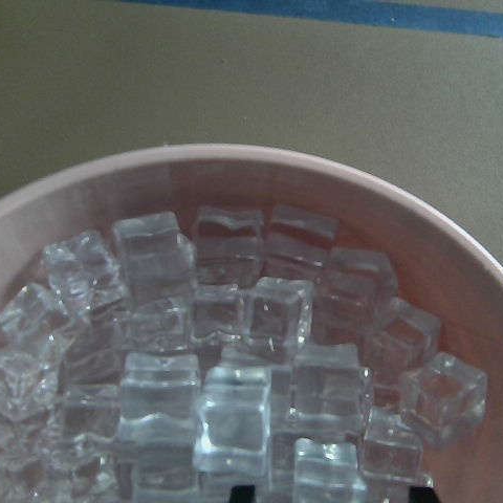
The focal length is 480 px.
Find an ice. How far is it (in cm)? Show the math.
Pixel: (441, 406)
Edges: (405, 423), (480, 371)
Size in pixels = sqrt((480 - 405)^2 + (423 - 371)^2) = 91 px
Actual size: about 3.2 cm
Distance = focal length * actual size / size in pixels = 480 * 3.2 / 91 = 16.9 cm
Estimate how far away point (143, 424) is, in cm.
15.7
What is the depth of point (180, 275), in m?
0.162
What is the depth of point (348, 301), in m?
0.171
